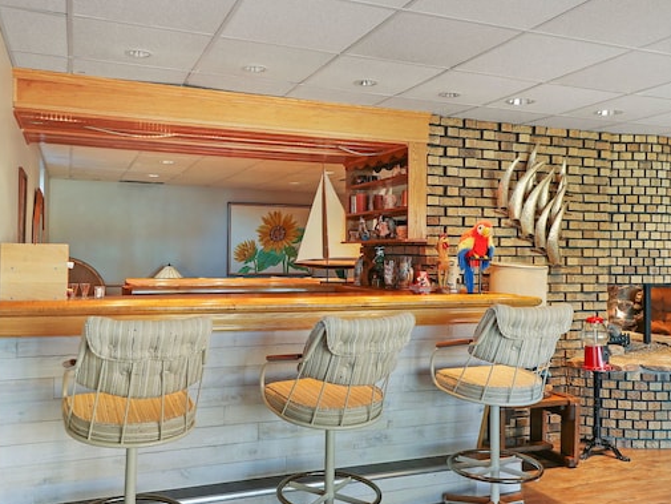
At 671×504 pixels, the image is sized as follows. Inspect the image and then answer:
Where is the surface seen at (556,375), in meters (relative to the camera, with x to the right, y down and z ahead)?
(1.77, 0.99, 5.04)

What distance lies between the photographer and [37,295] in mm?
2974

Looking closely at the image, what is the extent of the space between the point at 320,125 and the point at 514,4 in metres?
1.87

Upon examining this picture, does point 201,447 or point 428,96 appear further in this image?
point 428,96

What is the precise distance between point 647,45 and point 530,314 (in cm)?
140

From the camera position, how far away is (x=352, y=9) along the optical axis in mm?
2628

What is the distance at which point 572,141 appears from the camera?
5079 mm

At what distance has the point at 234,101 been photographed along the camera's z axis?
13.0 ft

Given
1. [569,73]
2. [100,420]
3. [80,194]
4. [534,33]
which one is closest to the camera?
[100,420]

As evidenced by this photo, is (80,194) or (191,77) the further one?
(80,194)

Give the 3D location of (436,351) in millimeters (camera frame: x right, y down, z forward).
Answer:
(549, 542, 3403)

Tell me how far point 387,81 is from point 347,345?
179cm

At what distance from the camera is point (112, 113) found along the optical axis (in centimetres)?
368

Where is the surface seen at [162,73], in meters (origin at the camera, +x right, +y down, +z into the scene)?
(-0.99, -1.02, 3.58)

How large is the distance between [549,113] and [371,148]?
1.29 meters

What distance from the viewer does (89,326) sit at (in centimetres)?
225

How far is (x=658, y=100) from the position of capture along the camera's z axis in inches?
160

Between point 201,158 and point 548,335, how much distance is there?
440 cm

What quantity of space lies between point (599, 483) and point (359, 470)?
1.62 meters

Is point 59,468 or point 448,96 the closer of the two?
point 59,468

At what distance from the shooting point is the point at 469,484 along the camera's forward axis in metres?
3.61

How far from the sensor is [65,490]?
2911mm

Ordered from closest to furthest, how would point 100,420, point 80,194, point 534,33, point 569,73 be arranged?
point 100,420
point 534,33
point 569,73
point 80,194
